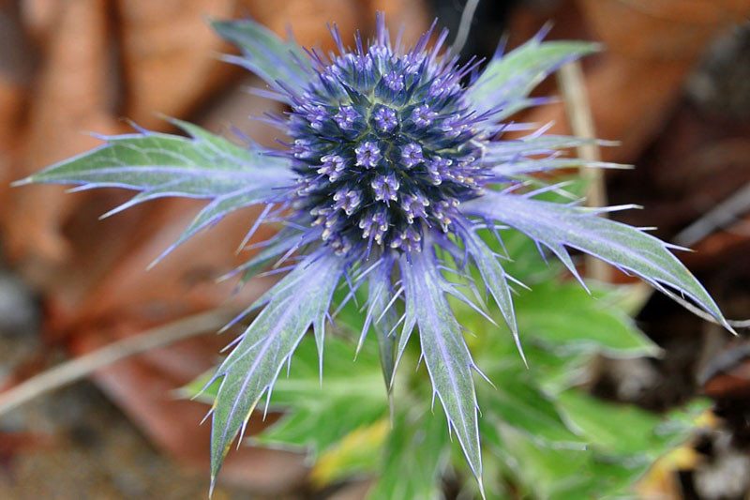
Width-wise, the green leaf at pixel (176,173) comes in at 0.014 meters.
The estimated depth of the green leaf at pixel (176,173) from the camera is 0.114 meters.
